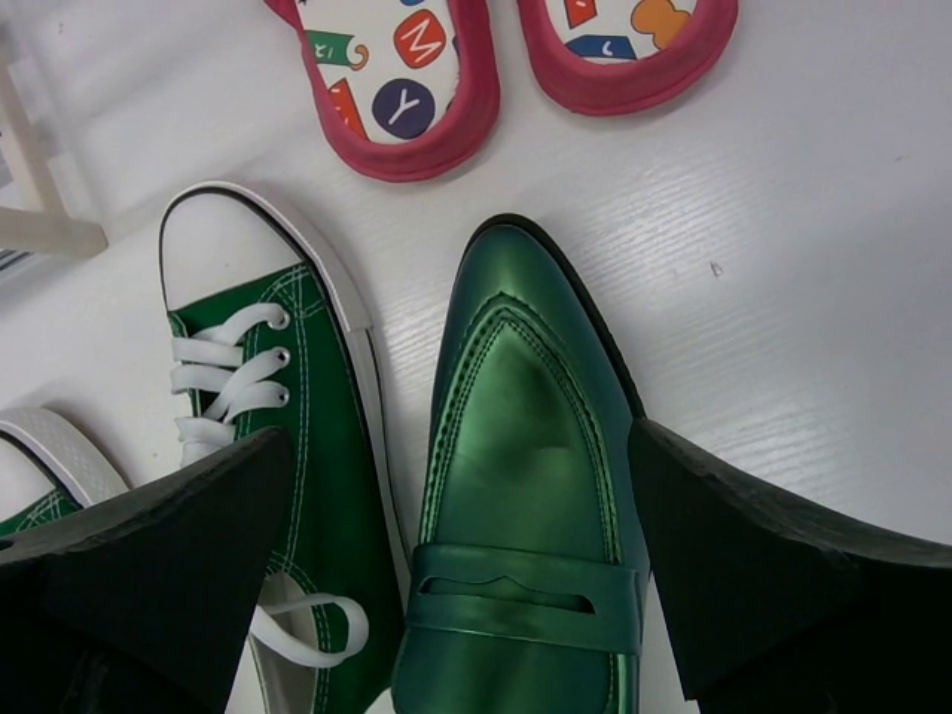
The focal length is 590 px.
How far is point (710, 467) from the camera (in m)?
0.108
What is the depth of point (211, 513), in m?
0.105
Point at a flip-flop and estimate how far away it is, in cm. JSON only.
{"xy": [402, 73], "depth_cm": 24.1}
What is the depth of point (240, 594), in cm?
11.6
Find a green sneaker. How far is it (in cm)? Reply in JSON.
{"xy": [269, 319], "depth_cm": 25.4}
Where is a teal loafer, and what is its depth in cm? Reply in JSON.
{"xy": [530, 558], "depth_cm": 21.6}
